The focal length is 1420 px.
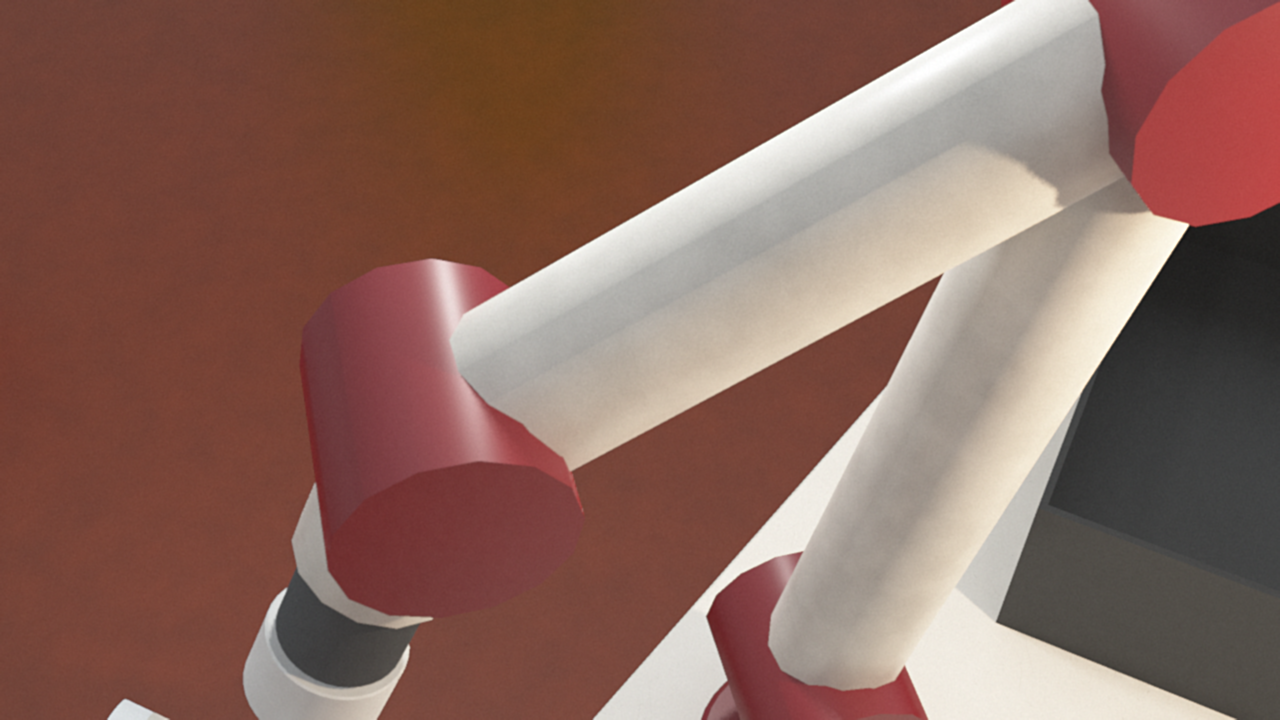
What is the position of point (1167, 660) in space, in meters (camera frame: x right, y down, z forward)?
(0.306, 0.174, 0.827)

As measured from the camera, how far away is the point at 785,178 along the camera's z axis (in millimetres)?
458

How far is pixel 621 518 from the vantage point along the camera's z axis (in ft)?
5.767

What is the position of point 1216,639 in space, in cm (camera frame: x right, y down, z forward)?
(32.2, 15.6, 79.5)

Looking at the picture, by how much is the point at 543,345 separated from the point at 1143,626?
49.5 cm

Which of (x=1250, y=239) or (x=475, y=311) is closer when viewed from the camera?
(x=475, y=311)

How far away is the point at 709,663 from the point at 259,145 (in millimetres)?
1596

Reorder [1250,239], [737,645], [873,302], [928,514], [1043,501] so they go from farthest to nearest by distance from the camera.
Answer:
[1250,239]
[1043,501]
[737,645]
[928,514]
[873,302]

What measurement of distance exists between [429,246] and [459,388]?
1630 millimetres

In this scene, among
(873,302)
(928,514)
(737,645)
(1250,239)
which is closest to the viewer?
(873,302)

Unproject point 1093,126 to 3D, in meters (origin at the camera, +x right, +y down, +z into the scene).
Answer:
(0.139, -0.072, 0.437)

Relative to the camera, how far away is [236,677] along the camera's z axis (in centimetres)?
160.7

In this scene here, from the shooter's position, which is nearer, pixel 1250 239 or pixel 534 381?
pixel 534 381

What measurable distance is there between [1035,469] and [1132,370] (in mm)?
121

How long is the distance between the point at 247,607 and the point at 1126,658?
1.119 m

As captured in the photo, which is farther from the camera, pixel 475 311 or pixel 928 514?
pixel 928 514

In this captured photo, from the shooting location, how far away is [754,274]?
0.458 m

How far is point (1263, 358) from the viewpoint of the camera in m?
1.022

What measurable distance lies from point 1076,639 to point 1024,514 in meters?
0.104

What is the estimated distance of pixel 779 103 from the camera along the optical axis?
2308 mm

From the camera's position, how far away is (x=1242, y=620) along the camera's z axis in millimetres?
775

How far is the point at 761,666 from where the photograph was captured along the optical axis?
0.697 metres

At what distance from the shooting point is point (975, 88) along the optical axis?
442 millimetres
